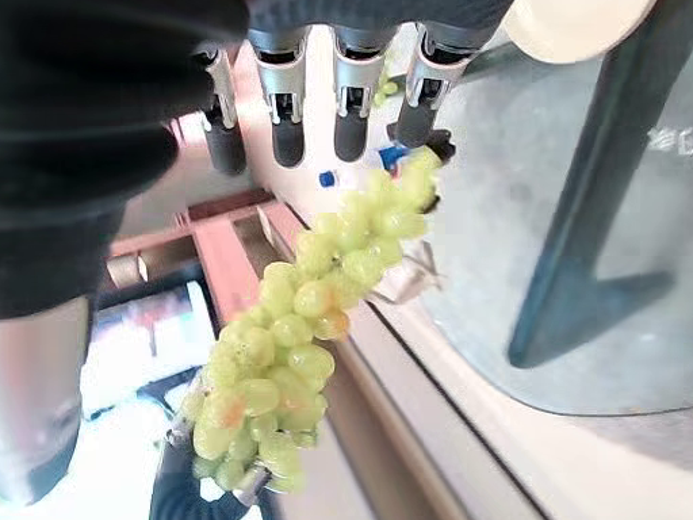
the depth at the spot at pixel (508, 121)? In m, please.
About 0.610 m
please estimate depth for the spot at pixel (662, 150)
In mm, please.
About 448 mm
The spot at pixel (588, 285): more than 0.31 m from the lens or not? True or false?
True
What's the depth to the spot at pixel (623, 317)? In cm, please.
About 55.3 cm
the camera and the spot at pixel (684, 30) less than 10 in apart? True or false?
False
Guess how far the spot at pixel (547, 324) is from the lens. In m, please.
About 0.667 m
